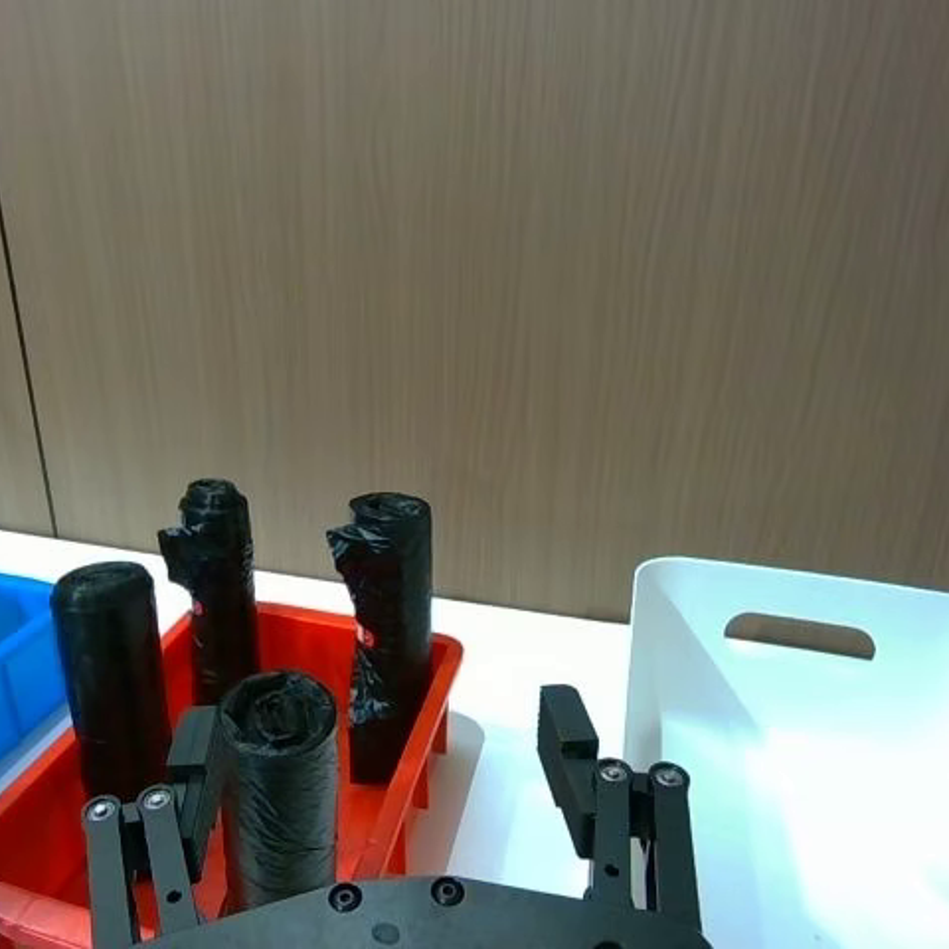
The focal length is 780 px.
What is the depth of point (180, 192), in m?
0.60
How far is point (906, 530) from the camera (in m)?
0.52
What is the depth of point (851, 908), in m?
0.37
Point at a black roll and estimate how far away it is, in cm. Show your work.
Position in the image: (103, 602)
Edges: (67, 688), (164, 676)
Size in the image = √((164 - 67)² + (688 - 676)²) = 98 px
True size ≈ 4.2 cm
Distance from the camera = focal length · true size / size in the image = 780 · 4.2 / 98 = 33.4 cm
